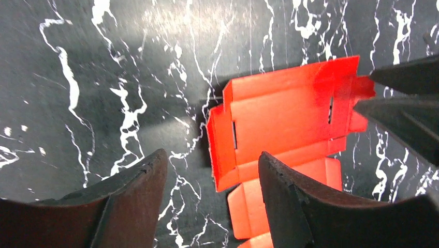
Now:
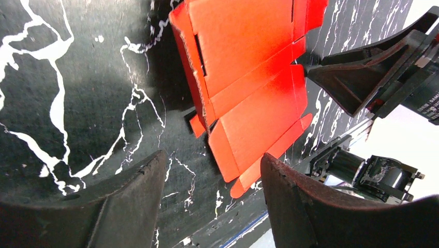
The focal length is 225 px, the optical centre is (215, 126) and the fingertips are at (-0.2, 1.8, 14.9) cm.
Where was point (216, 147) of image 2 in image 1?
[233, 205]
